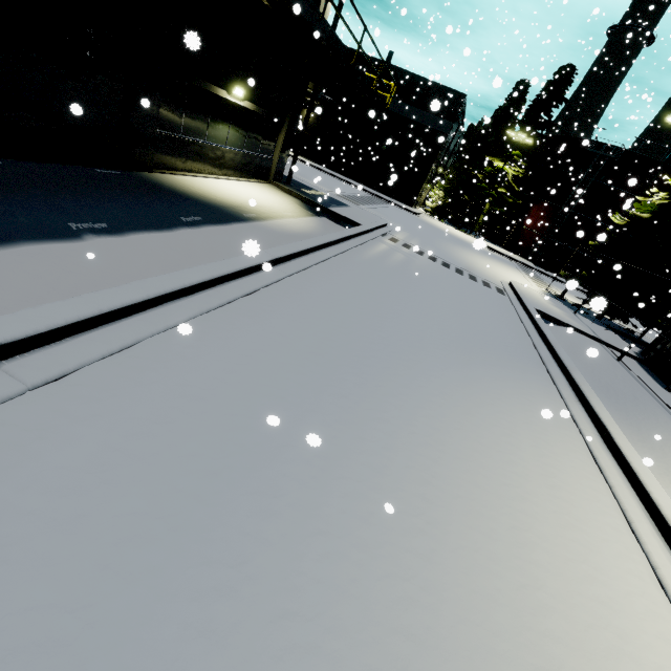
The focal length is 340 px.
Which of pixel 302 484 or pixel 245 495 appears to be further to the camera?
pixel 302 484

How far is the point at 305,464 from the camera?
3.34 meters

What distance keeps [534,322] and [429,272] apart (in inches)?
165

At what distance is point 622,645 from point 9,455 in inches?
210

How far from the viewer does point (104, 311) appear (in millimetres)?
3723

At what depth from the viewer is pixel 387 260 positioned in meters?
12.3

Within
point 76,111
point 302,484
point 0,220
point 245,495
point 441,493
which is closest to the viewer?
point 245,495

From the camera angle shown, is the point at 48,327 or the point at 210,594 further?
the point at 48,327

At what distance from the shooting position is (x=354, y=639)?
2.30m

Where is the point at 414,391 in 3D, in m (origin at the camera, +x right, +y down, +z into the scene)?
(1.26, 0.89, 5.32)

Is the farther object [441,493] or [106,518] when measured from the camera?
[441,493]

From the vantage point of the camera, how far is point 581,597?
3.28m

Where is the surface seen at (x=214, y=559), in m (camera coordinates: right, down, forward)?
(-0.86, 1.59, 2.38)

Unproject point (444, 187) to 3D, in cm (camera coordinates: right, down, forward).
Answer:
(1267, -1733, 3919)

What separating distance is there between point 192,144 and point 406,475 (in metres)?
11.9

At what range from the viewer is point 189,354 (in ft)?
13.3

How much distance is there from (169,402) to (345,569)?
223cm

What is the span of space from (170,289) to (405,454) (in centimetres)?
374

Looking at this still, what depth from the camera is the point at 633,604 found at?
11.3 feet

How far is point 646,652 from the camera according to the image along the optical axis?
304 cm

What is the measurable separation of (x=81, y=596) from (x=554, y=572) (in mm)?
4069

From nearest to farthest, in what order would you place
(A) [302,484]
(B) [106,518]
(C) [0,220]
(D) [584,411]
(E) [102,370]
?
(B) [106,518], (A) [302,484], (E) [102,370], (C) [0,220], (D) [584,411]

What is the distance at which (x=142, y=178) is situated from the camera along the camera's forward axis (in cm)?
892
